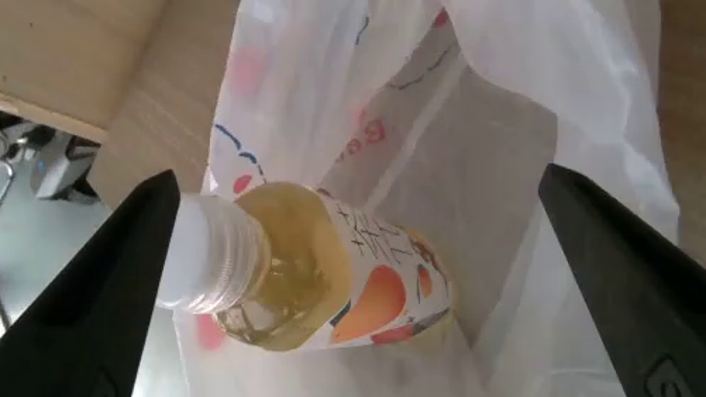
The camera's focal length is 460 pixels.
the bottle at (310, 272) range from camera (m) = 0.161
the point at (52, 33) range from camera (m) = 0.453
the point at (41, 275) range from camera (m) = 1.821
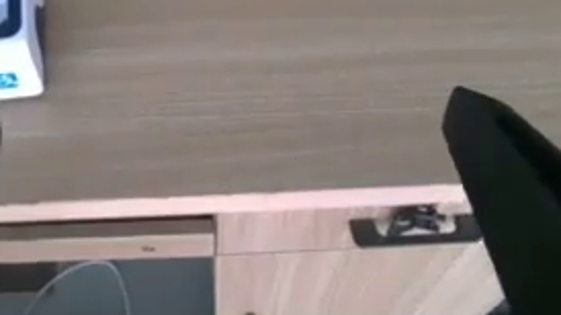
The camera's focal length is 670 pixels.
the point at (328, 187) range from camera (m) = 0.421
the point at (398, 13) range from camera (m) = 0.503
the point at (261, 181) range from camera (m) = 0.416
